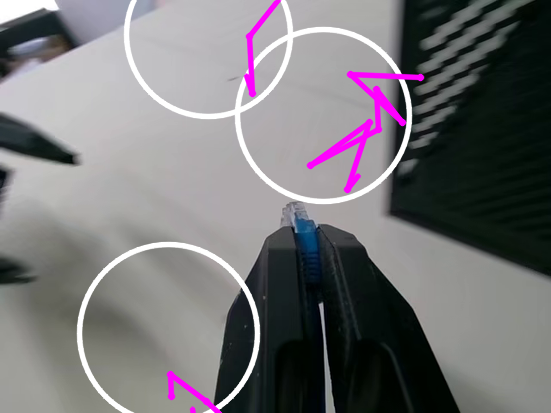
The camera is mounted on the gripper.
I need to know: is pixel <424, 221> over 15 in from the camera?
nope
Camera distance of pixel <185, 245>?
9.7 in
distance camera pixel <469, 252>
7.8 in
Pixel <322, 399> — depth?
2.7 in
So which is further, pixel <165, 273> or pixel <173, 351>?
pixel <165, 273>
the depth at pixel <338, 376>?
2.6 in
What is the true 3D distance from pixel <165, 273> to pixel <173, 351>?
2.2 in
